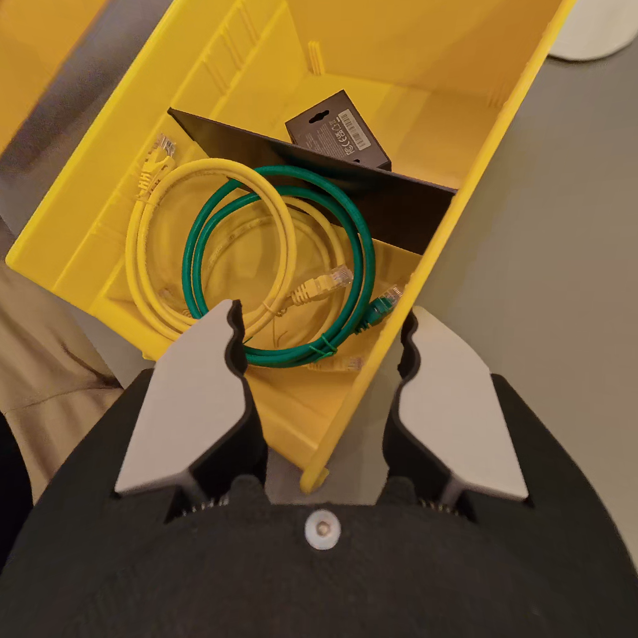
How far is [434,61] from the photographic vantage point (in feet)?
0.691

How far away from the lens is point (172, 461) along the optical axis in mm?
62

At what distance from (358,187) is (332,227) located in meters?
0.034

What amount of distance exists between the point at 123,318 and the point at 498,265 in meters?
0.250

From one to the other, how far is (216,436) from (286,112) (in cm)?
27.9

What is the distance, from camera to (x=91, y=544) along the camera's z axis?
50 millimetres

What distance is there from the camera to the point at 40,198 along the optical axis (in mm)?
356

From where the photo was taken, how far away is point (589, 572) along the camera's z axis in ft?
0.153

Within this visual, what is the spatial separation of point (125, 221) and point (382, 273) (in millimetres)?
176

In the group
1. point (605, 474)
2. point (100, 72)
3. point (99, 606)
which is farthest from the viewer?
point (100, 72)

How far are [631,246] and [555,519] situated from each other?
0.205 m

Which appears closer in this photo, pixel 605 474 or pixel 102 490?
pixel 102 490

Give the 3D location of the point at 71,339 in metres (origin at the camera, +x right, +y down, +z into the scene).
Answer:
(-0.277, 0.024, 0.334)

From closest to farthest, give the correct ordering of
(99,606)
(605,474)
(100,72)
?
(99,606)
(605,474)
(100,72)

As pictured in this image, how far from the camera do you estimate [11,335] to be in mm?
308

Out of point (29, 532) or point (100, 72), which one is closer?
point (29, 532)

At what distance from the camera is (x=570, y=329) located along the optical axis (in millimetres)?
173

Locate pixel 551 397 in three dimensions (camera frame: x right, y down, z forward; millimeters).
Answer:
(134, 45, 167)

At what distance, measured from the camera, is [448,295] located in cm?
19.8

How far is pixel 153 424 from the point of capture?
70 mm

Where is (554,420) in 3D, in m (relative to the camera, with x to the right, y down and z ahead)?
(0.133, 0.057, 0.163)

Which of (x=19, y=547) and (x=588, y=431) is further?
(x=588, y=431)

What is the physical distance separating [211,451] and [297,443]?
0.096 meters
